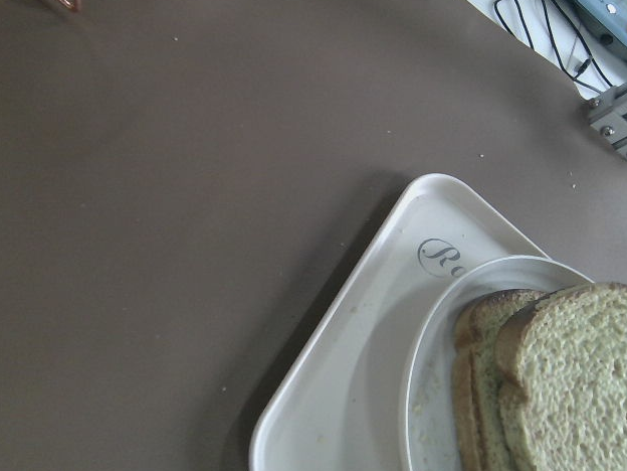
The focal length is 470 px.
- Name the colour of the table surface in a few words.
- Dark greyish brown
- Which has the larger depth value, point 38,442 or the sandwich at pixel 567,374? Use a full sentence.
- Between point 38,442 and the sandwich at pixel 567,374, the one lying at greater depth is the sandwich at pixel 567,374.
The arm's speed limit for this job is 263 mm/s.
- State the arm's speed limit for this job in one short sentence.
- The arm's speed limit is 263 mm/s.
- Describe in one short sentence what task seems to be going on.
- Slices of bread on a plate seem to be set out for serving or handling.
- Estimate depth: point 356,54. (Unit: mm) Use a full sentence.
- Point 356,54 has a depth from the camera of 307 mm.
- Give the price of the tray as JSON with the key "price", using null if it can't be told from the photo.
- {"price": null}
